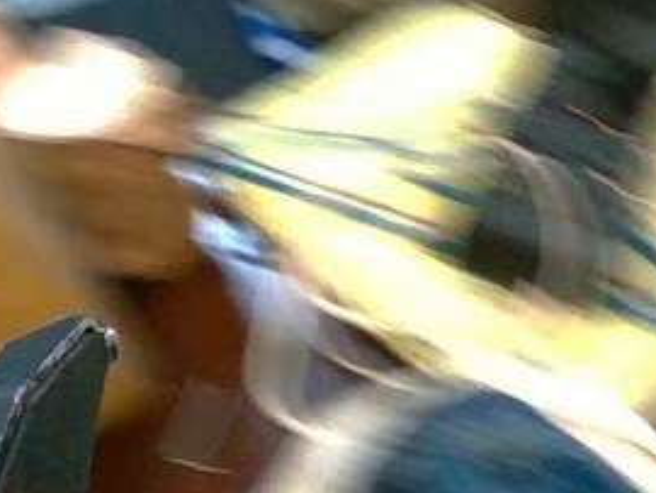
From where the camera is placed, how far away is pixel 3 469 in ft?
0.261

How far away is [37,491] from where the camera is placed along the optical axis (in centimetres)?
8.7

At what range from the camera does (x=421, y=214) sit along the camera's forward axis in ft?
1.803

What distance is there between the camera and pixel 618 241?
493 mm

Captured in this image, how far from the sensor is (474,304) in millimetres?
485

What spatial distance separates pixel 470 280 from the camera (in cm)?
49.9

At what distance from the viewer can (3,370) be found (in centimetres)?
9.2

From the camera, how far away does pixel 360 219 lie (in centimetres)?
56.7

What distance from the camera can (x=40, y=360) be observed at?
0.307 ft
